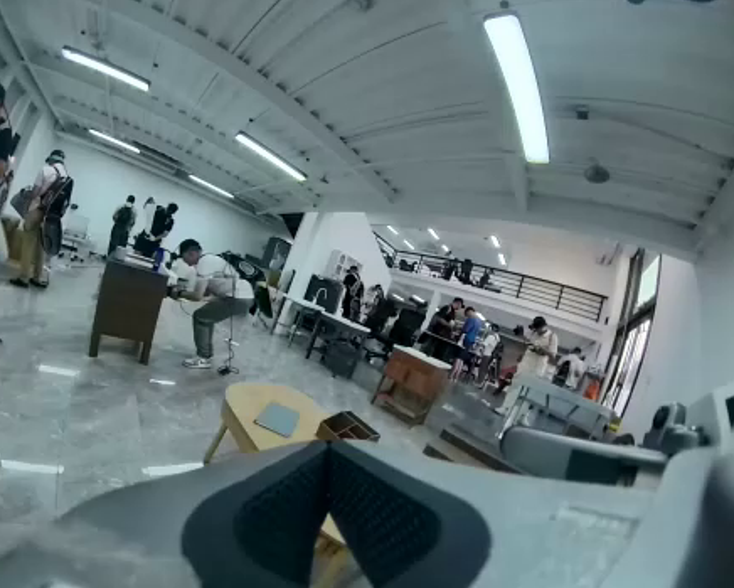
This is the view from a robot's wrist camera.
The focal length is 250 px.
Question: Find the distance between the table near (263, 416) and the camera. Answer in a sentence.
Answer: As far as I can tell, the table near (263, 416) is 0.90 m from the camera.

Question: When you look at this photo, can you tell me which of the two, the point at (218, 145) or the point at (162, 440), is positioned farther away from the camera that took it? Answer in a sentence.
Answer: Seen from the camera, of the point at (218, 145) and the point at (162, 440) the further one is the point at (218, 145).

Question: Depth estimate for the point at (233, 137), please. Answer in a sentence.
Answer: Along the camera's viewing axis, the point at (233, 137) is 3.34 m out.

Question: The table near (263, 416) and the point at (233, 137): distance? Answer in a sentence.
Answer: A string stretched from the table near (263, 416) to the point at (233, 137) would measure 4.21 m.

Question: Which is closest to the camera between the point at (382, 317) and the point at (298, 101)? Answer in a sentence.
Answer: From the camera's viewpoint, the closer of the point at (382, 317) and the point at (298, 101) is the point at (298, 101).

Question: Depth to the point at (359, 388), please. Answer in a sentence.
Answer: The point at (359, 388) sits 3.27 m from the camera.

